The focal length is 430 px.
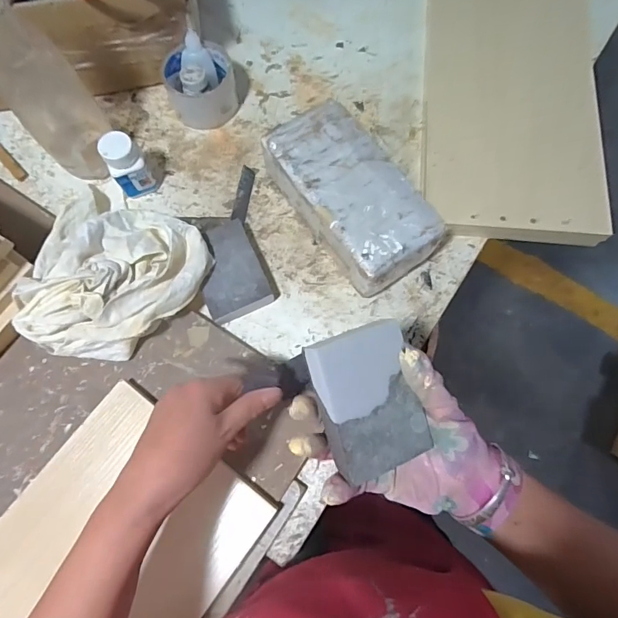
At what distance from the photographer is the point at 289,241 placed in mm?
504

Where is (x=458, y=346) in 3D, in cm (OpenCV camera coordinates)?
(52.4, 13.2, 150.4)

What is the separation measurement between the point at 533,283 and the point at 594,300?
0.24m

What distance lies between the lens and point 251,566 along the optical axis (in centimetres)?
39.6

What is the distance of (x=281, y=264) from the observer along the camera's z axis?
49.4cm

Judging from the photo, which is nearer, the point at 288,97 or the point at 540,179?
the point at 540,179

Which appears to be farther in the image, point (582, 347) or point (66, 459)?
point (582, 347)

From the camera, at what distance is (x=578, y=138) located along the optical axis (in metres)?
0.51

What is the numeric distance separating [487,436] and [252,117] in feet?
4.32

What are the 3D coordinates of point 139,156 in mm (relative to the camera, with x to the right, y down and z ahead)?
(-189, -170, 478)

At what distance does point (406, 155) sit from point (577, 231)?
8.33 inches

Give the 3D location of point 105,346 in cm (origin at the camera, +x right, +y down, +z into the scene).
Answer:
(-20.4, 3.8, 43.0)

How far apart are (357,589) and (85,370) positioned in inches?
13.60

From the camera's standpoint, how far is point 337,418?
0.29 metres

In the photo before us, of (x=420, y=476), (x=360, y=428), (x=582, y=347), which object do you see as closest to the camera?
(x=360, y=428)

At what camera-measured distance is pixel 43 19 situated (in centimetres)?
44.6

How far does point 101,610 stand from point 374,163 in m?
0.43

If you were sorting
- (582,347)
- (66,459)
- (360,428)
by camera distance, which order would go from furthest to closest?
(582,347) → (66,459) → (360,428)

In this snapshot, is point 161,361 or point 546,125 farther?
point 546,125

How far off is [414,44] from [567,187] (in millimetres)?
290

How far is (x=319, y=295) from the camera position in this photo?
0.48 meters

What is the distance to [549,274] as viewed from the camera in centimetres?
138.3

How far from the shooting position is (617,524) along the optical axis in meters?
1.21
